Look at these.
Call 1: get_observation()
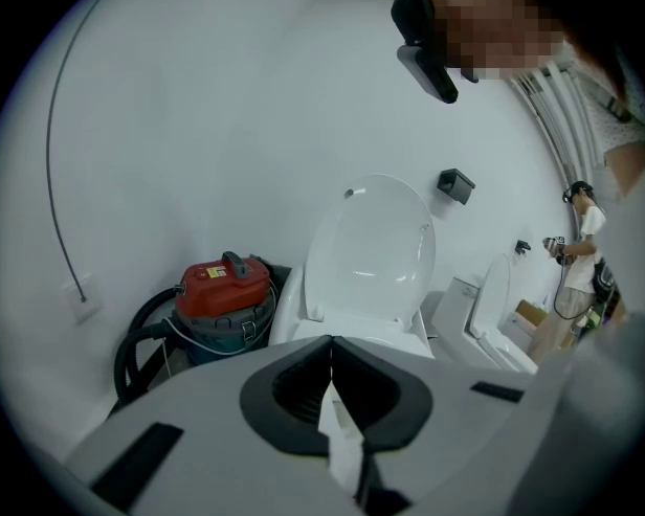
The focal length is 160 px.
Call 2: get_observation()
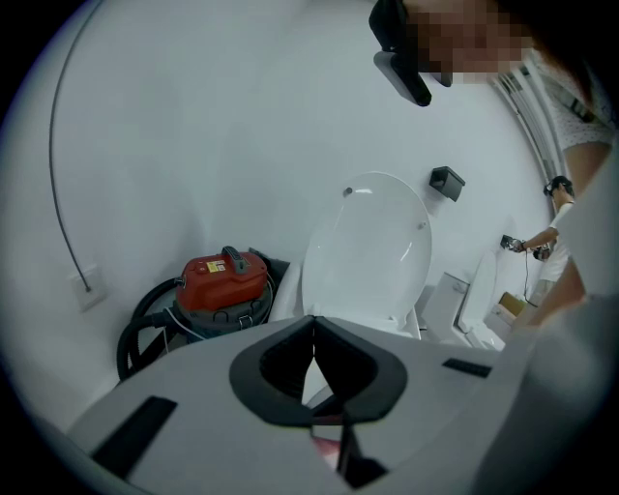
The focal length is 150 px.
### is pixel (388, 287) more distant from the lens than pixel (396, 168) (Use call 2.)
no

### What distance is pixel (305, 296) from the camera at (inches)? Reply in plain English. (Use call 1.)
From where the picture was taken, pixel (305, 296) is about 15 inches away.

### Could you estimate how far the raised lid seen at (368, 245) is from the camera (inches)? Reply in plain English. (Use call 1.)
The photo places the raised lid seen at (368, 245) at a depth of 16 inches.

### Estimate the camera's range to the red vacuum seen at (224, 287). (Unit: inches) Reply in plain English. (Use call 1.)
The distance between the camera and the red vacuum seen at (224, 287) comes out to 16 inches.

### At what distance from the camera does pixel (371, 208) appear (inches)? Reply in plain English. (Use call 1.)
The estimated depth of pixel (371, 208) from the camera is 15 inches.

